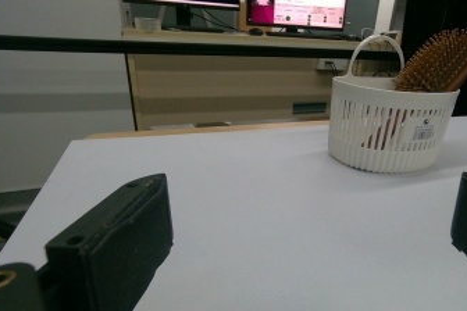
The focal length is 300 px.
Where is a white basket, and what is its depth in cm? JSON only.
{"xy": [387, 121], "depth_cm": 33.7}
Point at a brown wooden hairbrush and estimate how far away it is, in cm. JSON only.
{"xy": [441, 65], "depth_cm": 38.7}
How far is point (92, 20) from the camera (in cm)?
114.0
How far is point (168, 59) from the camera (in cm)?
131.7
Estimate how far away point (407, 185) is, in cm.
34.6
